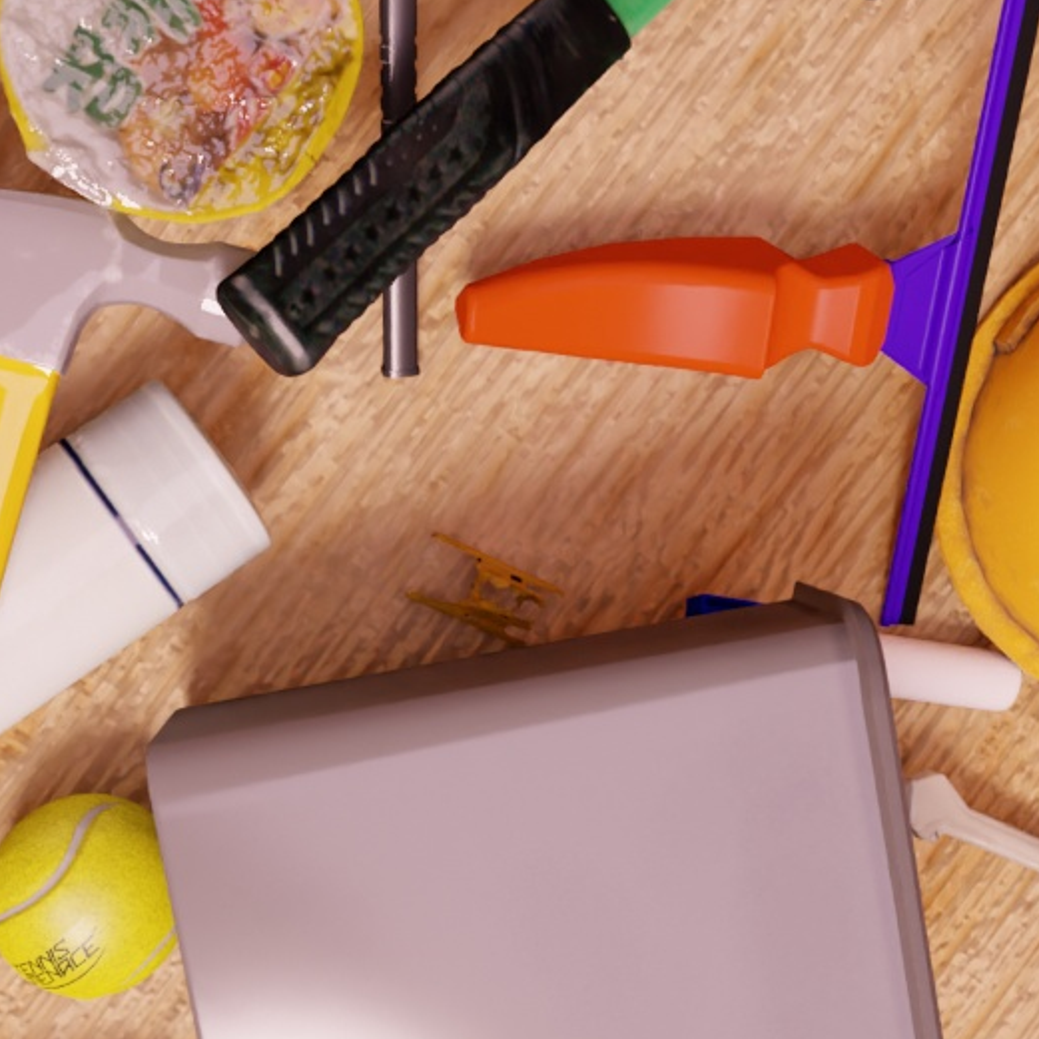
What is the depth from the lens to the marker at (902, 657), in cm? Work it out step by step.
Edge pixels: (685, 613), (1022, 685)
Physical size across the view ≈ 12.9 cm
Size in pixels = √((1022 - 685)² + (685 - 613)²) = 345 px
Focal length ≈ 1830 px
Distance = focal length × physical size / size in pixels = 1830 × 12.9 / 345 = 68.4 cm
